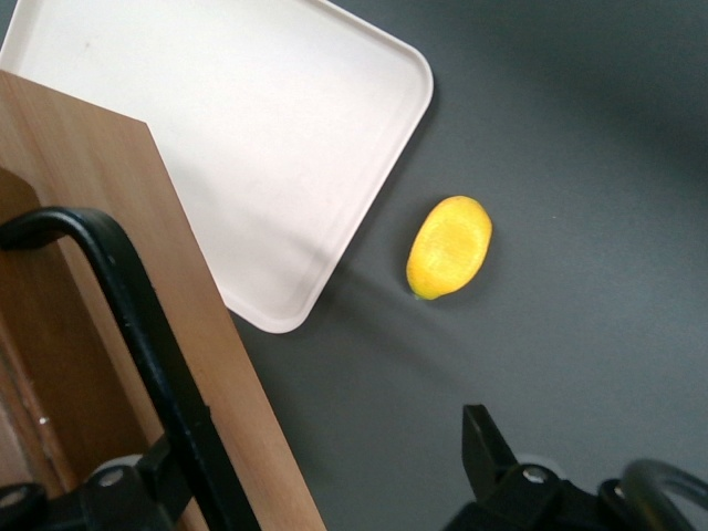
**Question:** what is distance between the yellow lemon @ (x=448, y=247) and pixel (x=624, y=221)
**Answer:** Somewhere around 14.4 cm.

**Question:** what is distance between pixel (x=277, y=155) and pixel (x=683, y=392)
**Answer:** Somewhere around 39.0 cm.

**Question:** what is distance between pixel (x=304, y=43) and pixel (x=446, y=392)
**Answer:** Somewhere around 32.4 cm.

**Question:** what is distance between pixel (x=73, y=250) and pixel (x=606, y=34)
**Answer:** Somewhere around 37.6 cm.

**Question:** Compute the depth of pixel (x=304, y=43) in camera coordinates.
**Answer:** 35.9 cm, roughly.

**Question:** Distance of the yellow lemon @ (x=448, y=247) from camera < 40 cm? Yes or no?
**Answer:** yes

